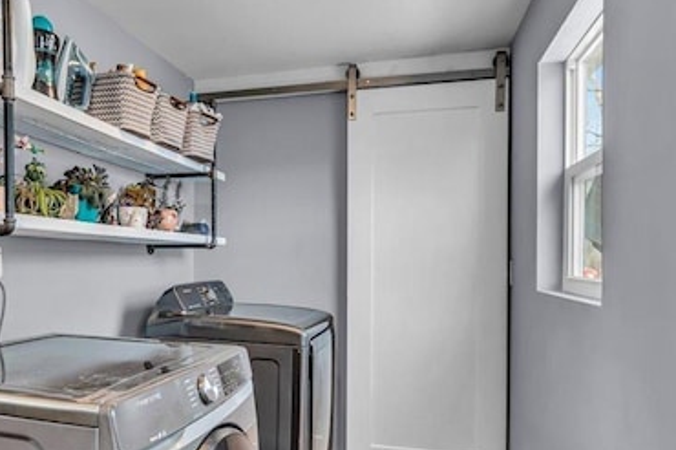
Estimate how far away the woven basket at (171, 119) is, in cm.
207.8
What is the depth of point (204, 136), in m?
2.279
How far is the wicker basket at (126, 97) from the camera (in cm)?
178.5
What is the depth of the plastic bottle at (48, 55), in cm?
151.5
